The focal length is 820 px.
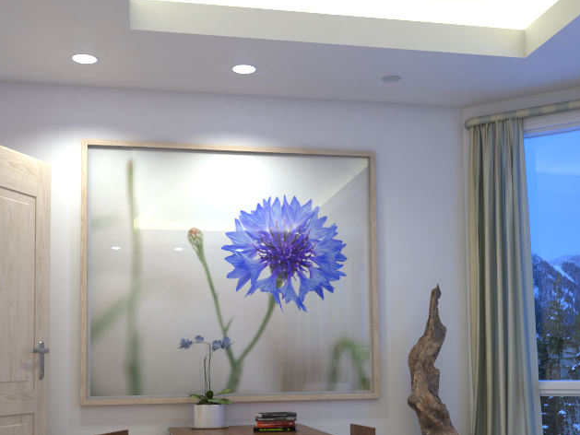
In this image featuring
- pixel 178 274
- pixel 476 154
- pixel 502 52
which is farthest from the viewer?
pixel 476 154

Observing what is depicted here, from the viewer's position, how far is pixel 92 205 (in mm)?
4575

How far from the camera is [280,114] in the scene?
4.88 meters

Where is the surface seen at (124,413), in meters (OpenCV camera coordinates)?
(-0.91, 1.07, 4.41)

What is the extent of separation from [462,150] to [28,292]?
2665 millimetres

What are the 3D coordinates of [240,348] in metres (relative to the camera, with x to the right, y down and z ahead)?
(-0.28, 0.74, 4.58)

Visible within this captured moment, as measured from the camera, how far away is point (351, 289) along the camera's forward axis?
187 inches

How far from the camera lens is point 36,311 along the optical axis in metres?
4.19

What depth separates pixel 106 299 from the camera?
177 inches

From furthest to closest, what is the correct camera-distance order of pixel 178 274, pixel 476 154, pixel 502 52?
pixel 476 154 > pixel 178 274 > pixel 502 52

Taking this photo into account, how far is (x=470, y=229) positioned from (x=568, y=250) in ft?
1.90

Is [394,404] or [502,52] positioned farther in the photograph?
[394,404]

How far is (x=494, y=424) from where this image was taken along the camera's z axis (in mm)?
4630

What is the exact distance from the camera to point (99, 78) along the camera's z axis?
458 centimetres

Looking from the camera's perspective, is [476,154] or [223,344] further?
[476,154]

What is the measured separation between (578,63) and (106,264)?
275cm

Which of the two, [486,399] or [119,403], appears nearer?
[119,403]

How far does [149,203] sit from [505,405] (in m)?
2.33

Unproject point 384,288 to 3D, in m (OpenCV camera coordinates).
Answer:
(0.56, 0.42, 4.81)

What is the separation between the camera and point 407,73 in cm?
451

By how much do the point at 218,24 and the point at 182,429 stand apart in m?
2.07

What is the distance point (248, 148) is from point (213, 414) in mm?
1528

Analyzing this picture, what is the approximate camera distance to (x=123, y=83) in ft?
15.3
